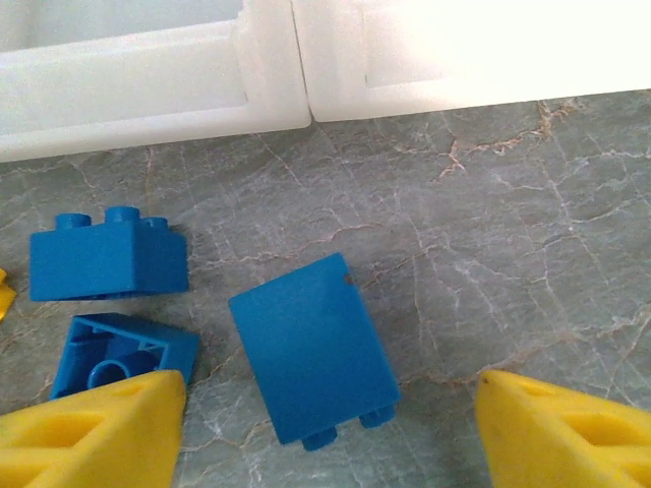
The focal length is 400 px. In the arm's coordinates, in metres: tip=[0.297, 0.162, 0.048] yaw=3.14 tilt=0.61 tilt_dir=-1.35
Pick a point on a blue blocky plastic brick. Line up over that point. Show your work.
Blue blocky plastic brick: pixel (317, 360)
Where the gripper would land: (332, 387)
Offset right in the picture ≈ -0.003 m
Offset up in the picture ≈ 0.007 m
Picture right, in the arm's axes = (cos(yaw), sin(yaw)) = (cos(3.14), sin(3.14)) = (-1.000, 0.002)
Picture up, in the arm's axes = (-sin(yaw), cos(yaw)) = (-0.002, -1.000)
Move = offset right × picture right + offset up × picture up = -0.003 × (-1.000, 0.002) + 0.007 × (-0.002, -1.000) = (0.003, -0.007) m
New position = tip + move = (0.297, 0.162) + (0.003, -0.007) = (0.300, 0.155) m
Length of the move = √(0.003² + (-0.007)²) = 0.008 m
Lined up to begin with (within 0.02 m)? 0.008 < 0.02, so yes
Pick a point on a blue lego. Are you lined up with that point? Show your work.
Blue lego: pixel (112, 348)
Where the gripper would land: (332, 387)
Offset right in the picture ≈ -0.075 m
Offset up in the picture ≈ 0.006 m
Picture right, in the arm's axes = (cos(yaw), sin(yaw)) = (cos(3.14), sin(3.14)) = (-1.000, 0.002)
Picture up, in the arm's axes = (-sin(yaw), cos(yaw)) = (-0.002, -1.000)
Move = offset right × picture right + offset up × picture up = -0.075 × (-1.000, 0.002) + 0.006 × (-0.002, -1.000) = (0.075, -0.006) m
New position = tip + move = (0.297, 0.162) + (0.075, -0.006) = (0.372, 0.156) m
Length of the move = √(0.075² + (-0.006)²) = 0.075 m
Lined up (within 0.02 m)? 0.075 ≥ 0.02, so no
